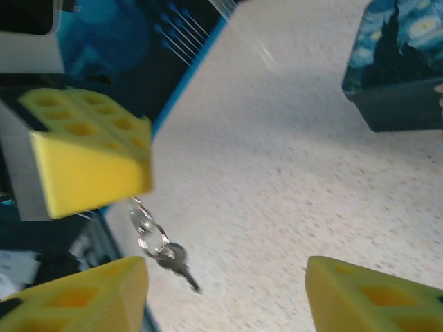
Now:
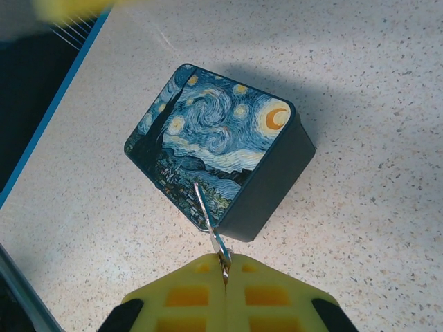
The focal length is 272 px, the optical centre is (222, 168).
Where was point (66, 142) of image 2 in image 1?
[172, 148]
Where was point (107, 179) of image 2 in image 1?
[208, 187]
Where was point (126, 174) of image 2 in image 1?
[227, 184]
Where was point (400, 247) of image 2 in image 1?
out of view
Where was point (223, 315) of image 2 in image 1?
on the gripper
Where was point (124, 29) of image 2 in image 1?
[233, 45]
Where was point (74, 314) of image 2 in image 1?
[167, 310]
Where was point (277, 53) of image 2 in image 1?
hidden
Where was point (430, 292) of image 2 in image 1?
out of view
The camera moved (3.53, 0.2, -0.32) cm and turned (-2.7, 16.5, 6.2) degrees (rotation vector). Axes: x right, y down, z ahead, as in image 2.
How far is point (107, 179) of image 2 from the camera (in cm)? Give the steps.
Same point in image 1: (208, 187)
Lens distortion: small
With the camera's turn undone = (208, 187) rotated by (2.7, -16.5, -6.2) degrees = (128, 181)
Parallax in x = 128 - 107 = 21 px
Pixels from centre = 128 - 222 = -94 px
Depth = (focal length · move right - pixels from centre · move ahead) / parallax = (272 · 3.53 - (-94) · (-0.32)) / 21 = (960.16 - 30.08) / 21 = 930.08 / 21 = 44.3 cm
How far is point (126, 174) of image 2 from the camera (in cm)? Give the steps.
Same point in image 1: (227, 184)
Lens distortion: small
With the camera's turn undone = (227, 184) rotated by (2.7, -16.5, -6.2) degrees = (148, 175)
Parallax in x = 148 - 126 = 22 px
Pixels from centre = 148 - 222 = -74 px
Depth = (focal length · move right - pixels from centre · move ahead) / parallax = (272 · 3.53 - (-74) · (-0.32)) / 22 = (960.16 - 23.68) / 22 = 936.48 / 22 = 42.6 cm
